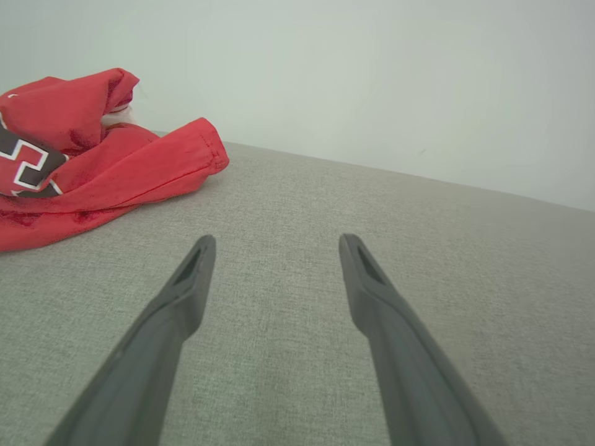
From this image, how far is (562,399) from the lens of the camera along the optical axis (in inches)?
7.88

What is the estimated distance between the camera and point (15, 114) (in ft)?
0.671

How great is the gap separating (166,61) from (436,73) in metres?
0.522

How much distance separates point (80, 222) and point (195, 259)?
209 millimetres

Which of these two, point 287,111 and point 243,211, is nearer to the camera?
point 243,211

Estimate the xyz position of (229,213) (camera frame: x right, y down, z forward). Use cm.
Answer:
(-6.6, -0.9, 29.2)

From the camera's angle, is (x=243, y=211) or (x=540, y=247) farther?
(x=540, y=247)

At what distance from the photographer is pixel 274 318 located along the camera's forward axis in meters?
0.207

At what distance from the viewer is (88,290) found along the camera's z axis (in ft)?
0.646

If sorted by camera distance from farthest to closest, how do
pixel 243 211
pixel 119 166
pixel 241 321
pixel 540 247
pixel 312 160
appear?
pixel 312 160 → pixel 540 247 → pixel 243 211 → pixel 119 166 → pixel 241 321

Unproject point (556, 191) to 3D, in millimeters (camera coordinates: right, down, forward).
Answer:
(571, -70, 692)

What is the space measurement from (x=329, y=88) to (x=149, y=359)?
62.7 cm

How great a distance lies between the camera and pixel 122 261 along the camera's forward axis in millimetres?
221

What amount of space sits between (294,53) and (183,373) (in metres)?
0.585

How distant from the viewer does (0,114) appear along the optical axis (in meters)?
0.199

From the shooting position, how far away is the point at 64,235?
0.227m

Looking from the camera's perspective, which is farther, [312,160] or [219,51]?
[219,51]

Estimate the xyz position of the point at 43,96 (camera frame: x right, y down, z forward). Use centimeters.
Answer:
(-19.8, -9.9, 21.9)

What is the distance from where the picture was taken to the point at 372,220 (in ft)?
1.065

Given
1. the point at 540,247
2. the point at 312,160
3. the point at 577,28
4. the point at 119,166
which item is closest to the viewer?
the point at 119,166

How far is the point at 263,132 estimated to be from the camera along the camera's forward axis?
25.68 inches

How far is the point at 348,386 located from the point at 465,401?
141 mm

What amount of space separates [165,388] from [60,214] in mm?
238
